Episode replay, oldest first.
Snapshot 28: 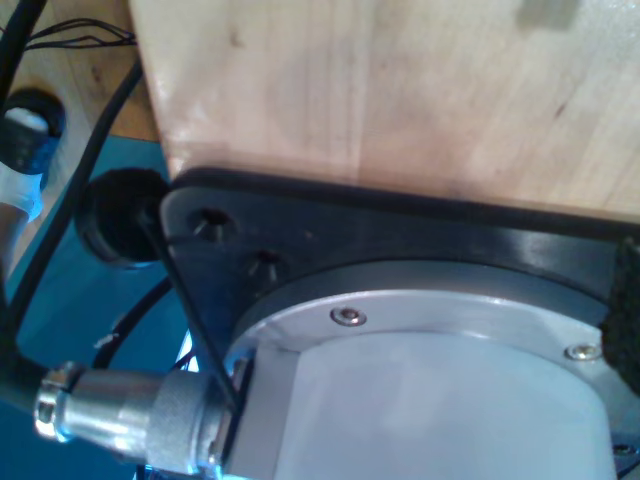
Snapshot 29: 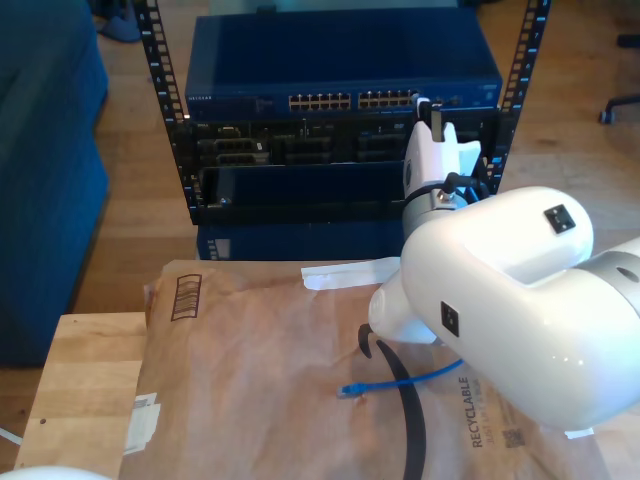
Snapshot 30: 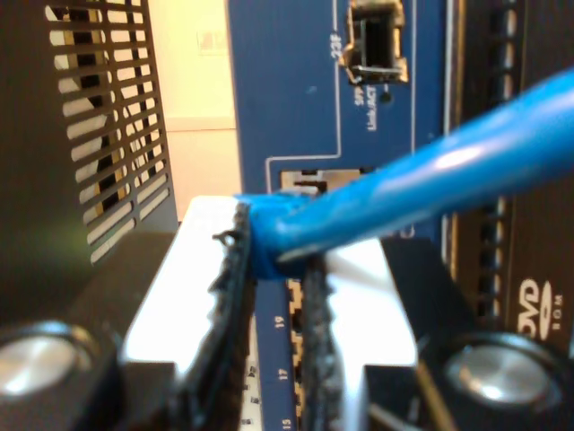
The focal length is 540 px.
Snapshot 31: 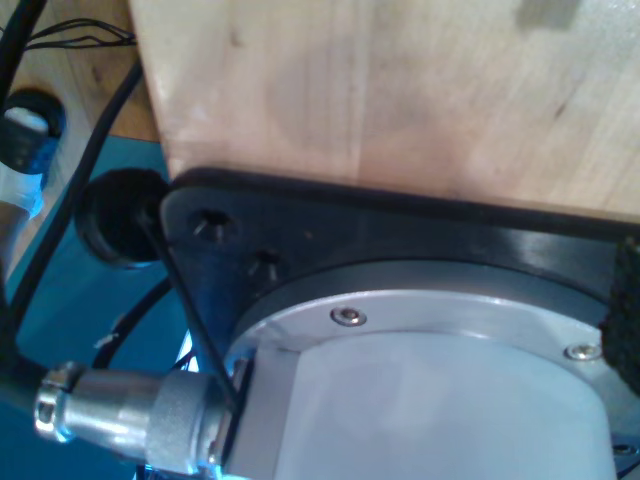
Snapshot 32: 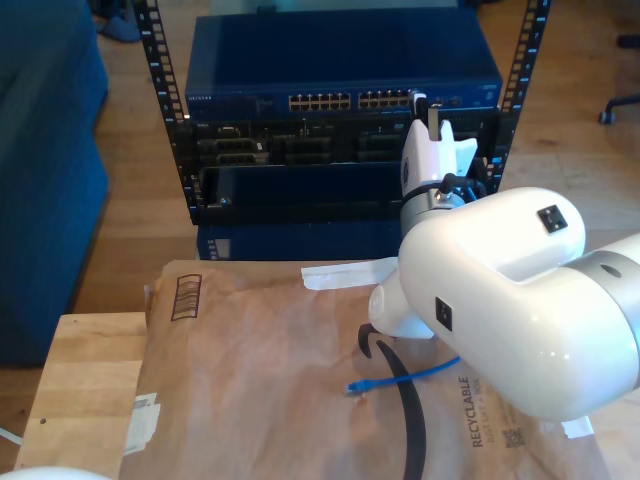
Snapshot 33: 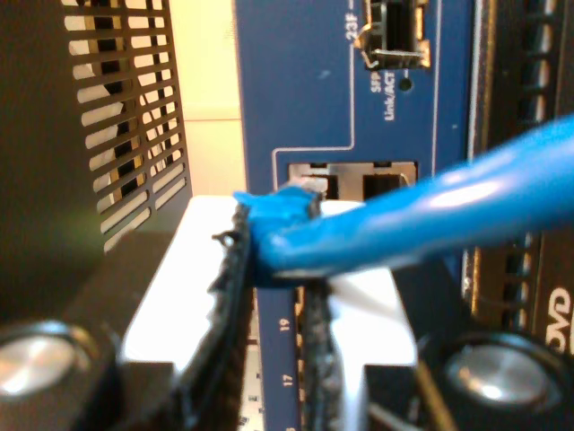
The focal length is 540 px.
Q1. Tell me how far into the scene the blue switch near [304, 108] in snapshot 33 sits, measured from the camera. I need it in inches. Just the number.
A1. 4.4

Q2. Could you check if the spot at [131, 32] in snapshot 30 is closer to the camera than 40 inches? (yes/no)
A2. Yes.

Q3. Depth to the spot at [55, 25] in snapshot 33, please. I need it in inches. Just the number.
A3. 12.3

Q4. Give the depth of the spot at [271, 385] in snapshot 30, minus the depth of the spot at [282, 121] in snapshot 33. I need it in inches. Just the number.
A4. 1.3

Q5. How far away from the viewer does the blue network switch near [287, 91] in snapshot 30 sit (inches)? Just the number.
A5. 4.7

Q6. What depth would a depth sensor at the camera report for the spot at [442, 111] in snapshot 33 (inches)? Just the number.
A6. 4.2

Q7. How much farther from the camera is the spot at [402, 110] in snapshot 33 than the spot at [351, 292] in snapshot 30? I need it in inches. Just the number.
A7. 1.1

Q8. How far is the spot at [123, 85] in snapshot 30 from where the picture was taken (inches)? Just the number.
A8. 17.2

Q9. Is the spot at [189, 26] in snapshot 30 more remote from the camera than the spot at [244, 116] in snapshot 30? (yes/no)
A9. Yes.

